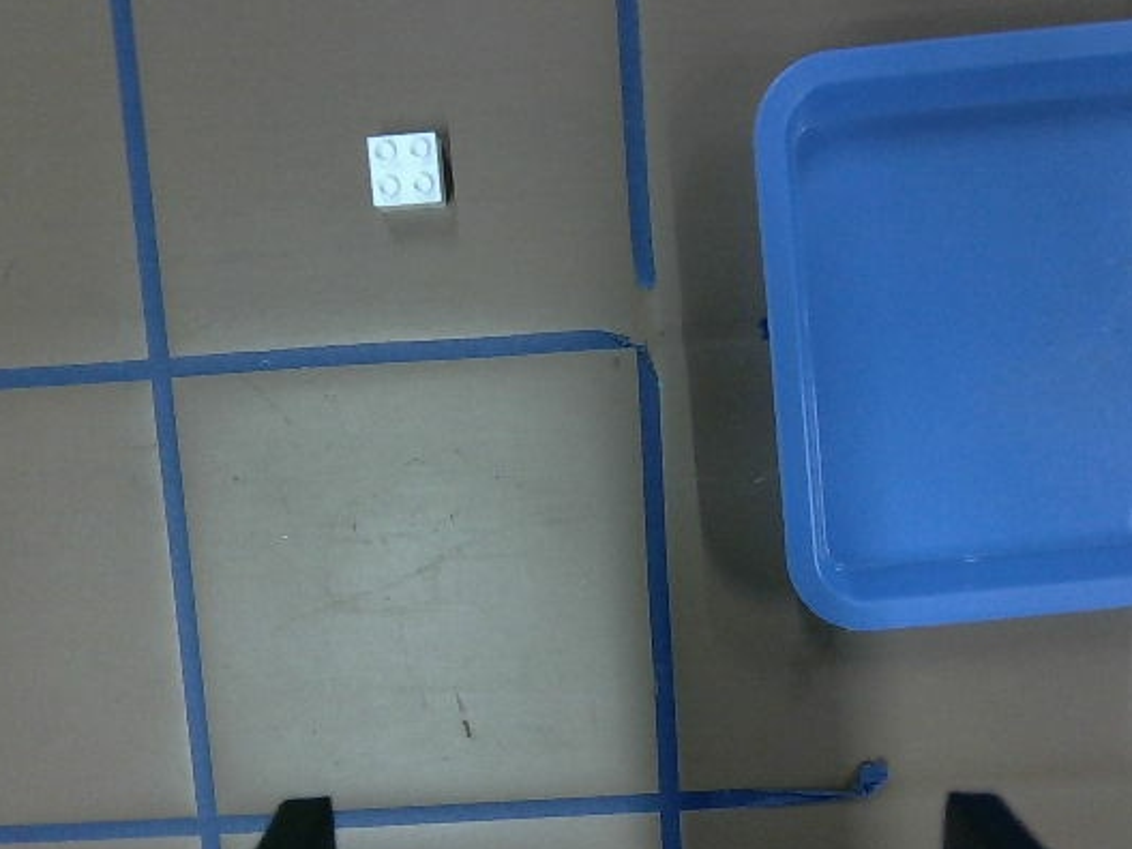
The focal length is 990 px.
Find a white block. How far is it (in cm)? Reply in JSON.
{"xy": [406, 161], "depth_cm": 46.5}
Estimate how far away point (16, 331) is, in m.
0.49
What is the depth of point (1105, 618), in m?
0.50
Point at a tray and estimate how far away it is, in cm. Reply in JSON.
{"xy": [1006, 215], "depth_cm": 47.7}
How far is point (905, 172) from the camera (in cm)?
47.5
